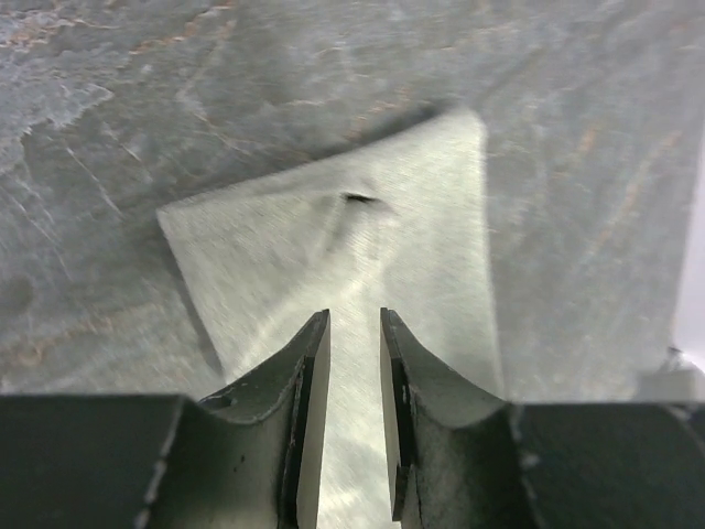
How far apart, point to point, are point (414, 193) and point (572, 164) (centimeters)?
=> 17.2 cm
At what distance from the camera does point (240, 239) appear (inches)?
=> 7.1 in
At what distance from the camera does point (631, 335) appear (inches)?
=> 19.6 in
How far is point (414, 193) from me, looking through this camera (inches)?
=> 8.8 in
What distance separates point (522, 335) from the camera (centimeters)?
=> 34.2 cm
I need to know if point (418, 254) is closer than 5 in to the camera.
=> No
